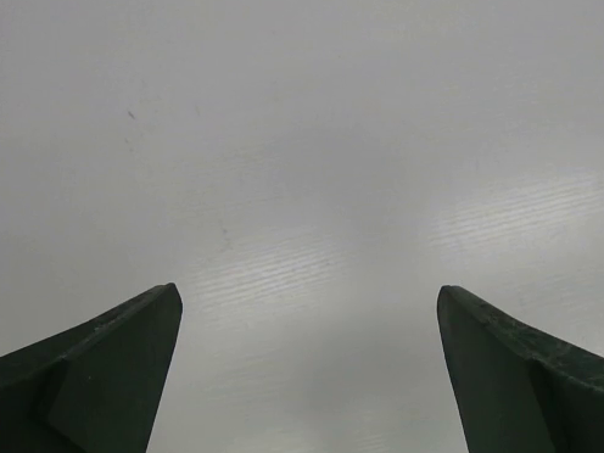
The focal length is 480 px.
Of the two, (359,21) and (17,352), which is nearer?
(17,352)

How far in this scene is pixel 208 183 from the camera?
1.298ft

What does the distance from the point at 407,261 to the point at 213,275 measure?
15.5cm

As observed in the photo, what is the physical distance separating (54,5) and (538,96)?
428mm

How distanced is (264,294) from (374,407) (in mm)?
122

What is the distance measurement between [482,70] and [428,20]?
0.213 feet

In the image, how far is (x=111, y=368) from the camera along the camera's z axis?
10.6 centimetres

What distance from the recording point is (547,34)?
1.331 feet

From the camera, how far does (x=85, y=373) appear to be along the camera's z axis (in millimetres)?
96

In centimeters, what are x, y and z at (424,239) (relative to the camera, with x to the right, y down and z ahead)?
(9.9, 1.0, 37.9)

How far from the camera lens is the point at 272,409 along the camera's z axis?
0.362 metres

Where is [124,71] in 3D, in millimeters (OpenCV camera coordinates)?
(-151, -132, 417)

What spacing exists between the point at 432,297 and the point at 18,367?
32.5 centimetres

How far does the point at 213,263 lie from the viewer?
38.4 cm

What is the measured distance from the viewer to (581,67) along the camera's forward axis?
39.9cm

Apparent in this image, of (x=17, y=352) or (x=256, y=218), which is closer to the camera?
(x=17, y=352)

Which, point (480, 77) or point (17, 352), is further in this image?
point (480, 77)

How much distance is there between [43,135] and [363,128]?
0.268 m

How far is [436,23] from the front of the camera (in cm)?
41.2

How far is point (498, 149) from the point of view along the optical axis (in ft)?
1.277

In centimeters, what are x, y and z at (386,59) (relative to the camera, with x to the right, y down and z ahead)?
(7.3, -14.3, 40.8)
